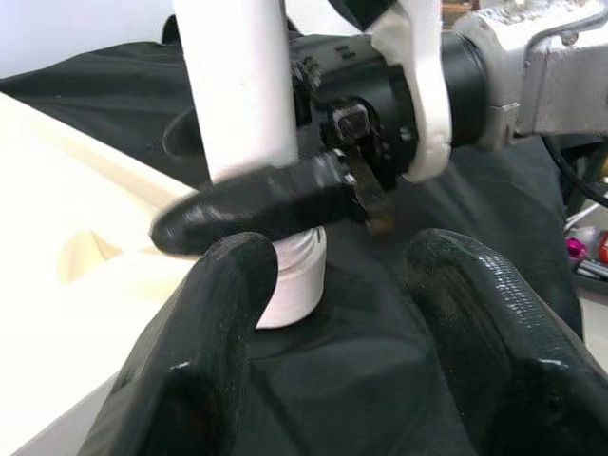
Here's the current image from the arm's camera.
Quick check: how far is the spot at pixel (x=529, y=292) from the spot at pixel (x=275, y=372) (meters)?
That's roughly 0.144 m.
If you measured straight from the spot at pixel (x=399, y=427) to the spot at pixel (x=313, y=61) with a ruler, what would you get (meters)?
It's about 0.154 m.
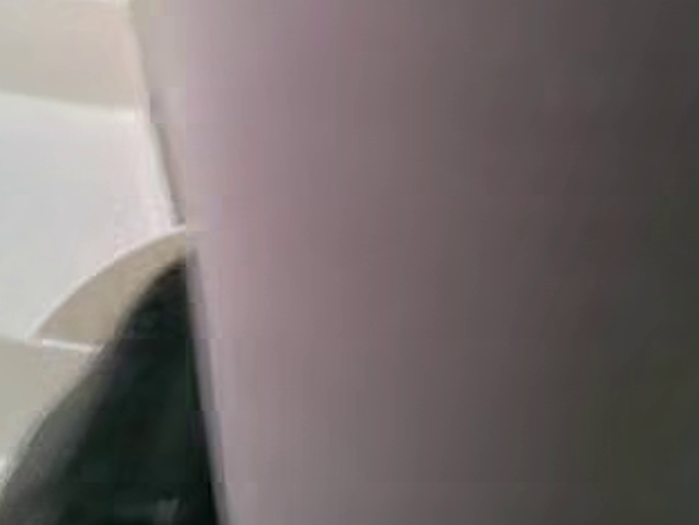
Quick check: how far is the spot at pixel (x=21, y=519) from the spot at pixel (x=204, y=413) (meters)?
That's roughly 0.013 m.
If you measured straight from the spot at pixel (x=50, y=418) to the spot at pixel (x=222, y=467) with a ruler, what would you get (meters)?
It's about 0.013 m.
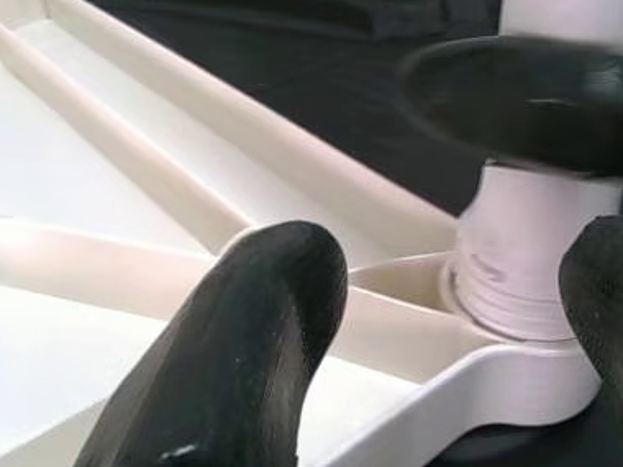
Quick check: how far is the spot at pixel (x=325, y=66) from the spot at pixel (x=50, y=28) (meters)?
That's roughly 0.183 m.
If you measured straight from the spot at pixel (x=515, y=120) to the spot at pixel (x=131, y=41) with a ruler, what would you get (meters)?
It's about 0.296 m.
